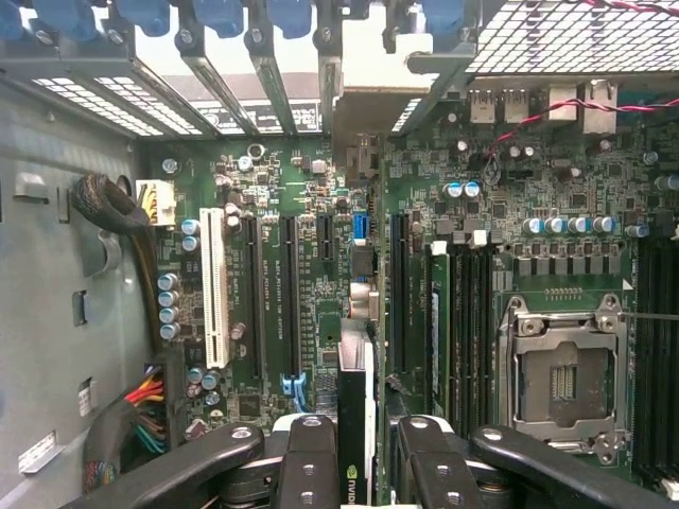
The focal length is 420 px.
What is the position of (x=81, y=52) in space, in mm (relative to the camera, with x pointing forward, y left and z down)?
(120, 75, -60)

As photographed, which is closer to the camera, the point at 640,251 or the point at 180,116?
the point at 180,116

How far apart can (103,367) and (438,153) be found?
201 mm

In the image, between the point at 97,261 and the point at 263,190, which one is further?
the point at 263,190

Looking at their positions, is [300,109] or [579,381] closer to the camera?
[300,109]

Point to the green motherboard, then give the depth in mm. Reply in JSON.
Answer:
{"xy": [317, 212], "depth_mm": 233}

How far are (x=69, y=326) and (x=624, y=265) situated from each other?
0.933 feet

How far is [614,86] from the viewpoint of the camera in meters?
0.203

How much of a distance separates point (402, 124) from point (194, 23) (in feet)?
0.375

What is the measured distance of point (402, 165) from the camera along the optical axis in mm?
233

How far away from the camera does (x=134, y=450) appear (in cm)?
19.6

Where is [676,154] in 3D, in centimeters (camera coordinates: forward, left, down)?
(23.6, -19.3, -6.0)

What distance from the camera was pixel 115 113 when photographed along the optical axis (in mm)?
176

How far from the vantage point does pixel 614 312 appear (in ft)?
0.782

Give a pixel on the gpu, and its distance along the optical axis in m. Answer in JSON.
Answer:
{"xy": [354, 423], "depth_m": 0.121}

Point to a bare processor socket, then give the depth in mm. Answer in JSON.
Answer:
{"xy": [563, 375], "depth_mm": 241}

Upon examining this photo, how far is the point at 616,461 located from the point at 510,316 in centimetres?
12.2

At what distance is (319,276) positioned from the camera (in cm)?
23.5

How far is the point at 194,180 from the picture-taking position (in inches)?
9.07

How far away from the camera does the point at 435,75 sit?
5.46 inches
